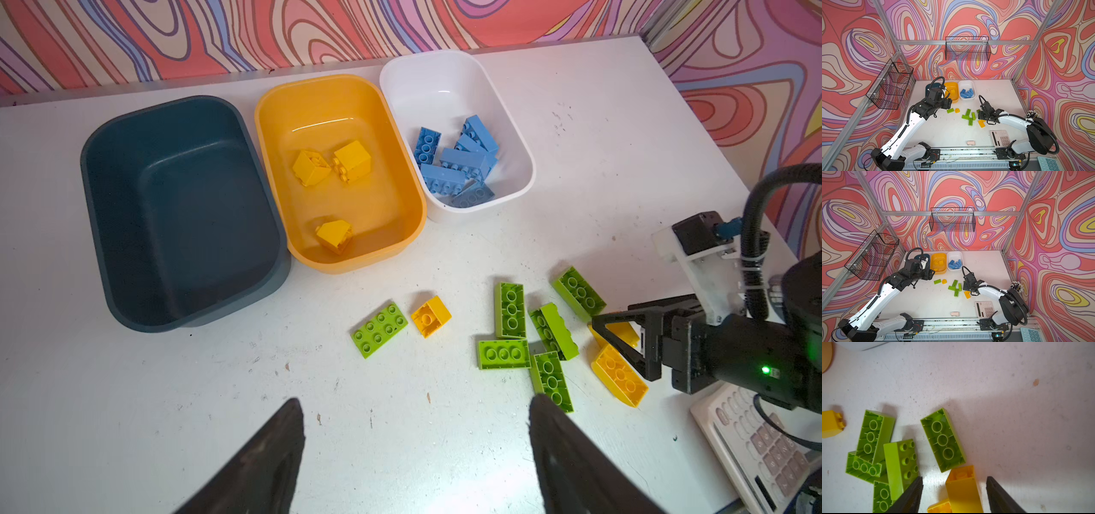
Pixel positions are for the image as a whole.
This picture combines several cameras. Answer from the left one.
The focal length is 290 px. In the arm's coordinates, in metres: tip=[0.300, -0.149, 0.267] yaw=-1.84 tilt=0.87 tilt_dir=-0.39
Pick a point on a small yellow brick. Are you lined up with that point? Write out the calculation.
Small yellow brick: pixel (430, 316)
Spot straight below the gripper: (379, 393)
Gap right in the image ≈ 0.059 m
Gap up in the image ≈ 0.080 m
Image right, in the arm's axes = (cos(yaw), sin(yaw)) = (cos(-1.84), sin(-1.84)) = (-0.266, -0.964)
Image up, in the arm's axes = (-sin(yaw), cos(yaw)) = (0.964, -0.266)
Move = gap right * image right + gap up * image up = 0.059 * (-0.266, -0.964) + 0.080 * (0.964, -0.266) = (0.061, -0.078) m
Goal = tip + move = (0.300, -0.149) + (0.061, -0.078) = (0.361, -0.227) m
Length of the move = sqrt(0.061^2 + (-0.078)^2) = 0.099 m
Lined up (within 0.02 m)? 0.099 >= 0.02, so no
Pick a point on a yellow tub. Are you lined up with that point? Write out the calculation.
Yellow tub: pixel (311, 84)
Spot straight below the gripper: (379, 393)
Gap right in the image ≈ -0.105 m
Gap up in the image ≈ 0.351 m
Image right, in the arm's axes = (cos(yaw), sin(yaw)) = (cos(-1.84), sin(-1.84)) = (-0.266, -0.964)
Image up, in the arm's axes = (-sin(yaw), cos(yaw)) = (0.964, -0.266)
Move = gap right * image right + gap up * image up = -0.105 * (-0.266, -0.964) + 0.351 * (0.964, -0.266) = (0.366, 0.008) m
Goal = tip + move = (0.300, -0.149) + (0.366, 0.008) = (0.666, -0.141) m
Length of the move = sqrt(0.366^2 + 0.008^2) = 0.366 m
Lined up (within 0.02 m)? 0.366 >= 0.02, so no
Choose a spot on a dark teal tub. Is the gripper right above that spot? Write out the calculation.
Dark teal tub: pixel (86, 164)
Spot straight below the gripper: (379, 393)
Gap right in the image ≈ -0.317 m
Gap up in the image ≈ 0.210 m
Image right, in the arm's axes = (cos(yaw), sin(yaw)) = (cos(-1.84), sin(-1.84)) = (-0.266, -0.964)
Image up, in the arm's axes = (-sin(yaw), cos(yaw)) = (0.964, -0.266)
Move = gap right * image right + gap up * image up = -0.317 * (-0.266, -0.964) + 0.210 * (0.964, -0.266) = (0.287, 0.250) m
Goal = tip + move = (0.300, -0.149) + (0.287, 0.250) = (0.587, 0.101) m
Length of the move = sqrt(0.287^2 + 0.250^2) = 0.381 m
Lined up (within 0.02 m)? 0.381 >= 0.02, so no
